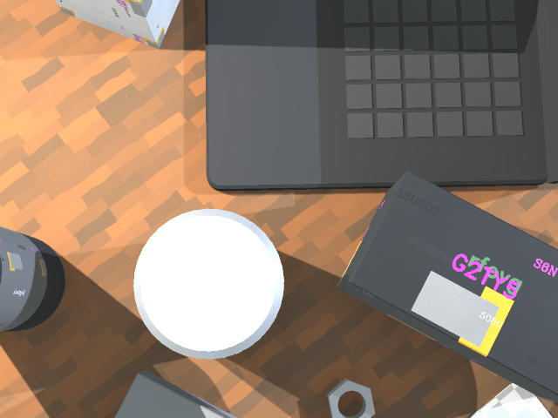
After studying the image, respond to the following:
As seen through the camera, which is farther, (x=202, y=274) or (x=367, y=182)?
(x=367, y=182)

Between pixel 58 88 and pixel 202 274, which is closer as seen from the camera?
pixel 202 274

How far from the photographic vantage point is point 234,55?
489 millimetres

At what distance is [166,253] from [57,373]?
5.96 inches

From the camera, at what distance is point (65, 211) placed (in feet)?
1.596

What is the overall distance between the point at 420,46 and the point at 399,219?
0.139 metres

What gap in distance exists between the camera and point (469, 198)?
1.611 feet

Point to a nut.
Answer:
(350, 387)

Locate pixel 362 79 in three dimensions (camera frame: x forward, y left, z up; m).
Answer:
(0.487, -0.053, 0.083)

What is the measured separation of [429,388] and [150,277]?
0.203 metres

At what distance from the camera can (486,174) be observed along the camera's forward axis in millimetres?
481

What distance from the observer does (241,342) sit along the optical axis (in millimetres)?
369

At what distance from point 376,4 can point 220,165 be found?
146 millimetres

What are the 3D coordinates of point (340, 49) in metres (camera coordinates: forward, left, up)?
(0.491, -0.040, 0.103)

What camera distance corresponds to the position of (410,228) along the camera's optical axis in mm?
410

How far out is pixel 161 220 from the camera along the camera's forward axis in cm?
48.6

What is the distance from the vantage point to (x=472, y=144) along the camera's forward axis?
0.483 metres
